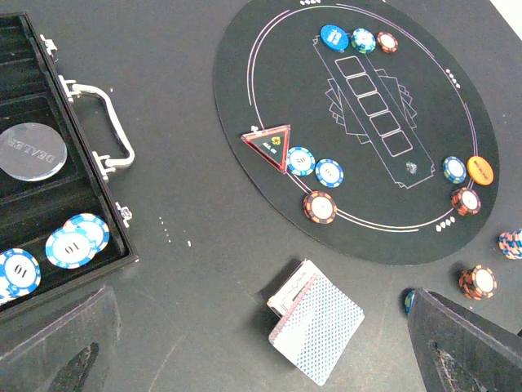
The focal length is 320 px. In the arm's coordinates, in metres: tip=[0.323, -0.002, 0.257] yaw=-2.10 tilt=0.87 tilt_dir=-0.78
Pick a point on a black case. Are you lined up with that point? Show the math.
Black case: at (35, 208)
Going straight down, the gripper lands at: (194, 322)
Gap right in the picture ≈ -0.160 m
Gap up in the picture ≈ 0.097 m
Picture right, in the arm's axes = (cos(yaw), sin(yaw)) = (cos(-2.10), sin(-2.10)) = (-0.505, -0.863)
Picture up, in the arm's axes = (-sin(yaw), cos(yaw)) = (0.863, -0.505)
Move = gap right · picture right + gap up · picture up = -0.160 · (-0.505, -0.863) + 0.097 · (0.863, -0.505) = (0.165, 0.089) m
New position = tip + move = (0.323, -0.002) + (0.165, 0.089) = (0.488, 0.087) m
Distance to move = √(0.165² + 0.089²) = 0.187 m
Lined up (within 0.02 m)? 0.187 ≥ 0.02, so no
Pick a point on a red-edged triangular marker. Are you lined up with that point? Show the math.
Red-edged triangular marker: at (271, 142)
Going straight down, the gripper lands at: (194, 322)
Gap right in the picture ≈ 0.075 m
Gap up in the picture ≈ 0.216 m
Picture right, in the arm's axes = (cos(yaw), sin(yaw)) = (cos(-2.10), sin(-2.10)) = (-0.505, -0.863)
Picture up, in the arm's axes = (-sin(yaw), cos(yaw)) = (0.863, -0.505)
Move = gap right · picture right + gap up · picture up = 0.075 · (-0.505, -0.863) + 0.216 · (0.863, -0.505) = (0.149, -0.174) m
New position = tip + move = (0.323, -0.002) + (0.149, -0.174) = (0.472, -0.176) m
Distance to move = √(0.149² + (-0.174)²) = 0.229 m
Lined up (within 0.02 m)? 0.229 ≥ 0.02, so no
